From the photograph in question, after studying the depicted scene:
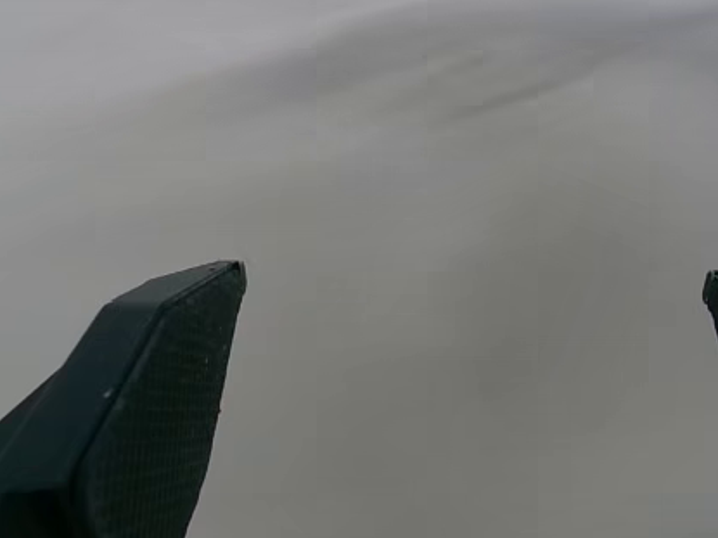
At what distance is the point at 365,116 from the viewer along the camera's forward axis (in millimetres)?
305

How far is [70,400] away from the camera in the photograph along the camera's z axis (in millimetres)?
65

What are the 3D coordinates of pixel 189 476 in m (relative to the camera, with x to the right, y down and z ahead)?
(-0.019, 0.024, 0.082)

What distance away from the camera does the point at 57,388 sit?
0.217ft

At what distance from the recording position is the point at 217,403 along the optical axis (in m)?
0.09

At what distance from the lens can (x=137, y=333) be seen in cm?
7.2

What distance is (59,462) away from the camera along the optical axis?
60mm

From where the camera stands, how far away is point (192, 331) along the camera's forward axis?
0.272 ft

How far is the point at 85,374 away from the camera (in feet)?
0.22

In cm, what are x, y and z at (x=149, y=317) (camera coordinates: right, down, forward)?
(-2.2, 0.5, 7.5)

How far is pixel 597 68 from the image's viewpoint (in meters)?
0.33

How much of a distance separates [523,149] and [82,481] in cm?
24.4

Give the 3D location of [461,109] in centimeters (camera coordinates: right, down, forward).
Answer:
(4.6, -7.2, 30.4)
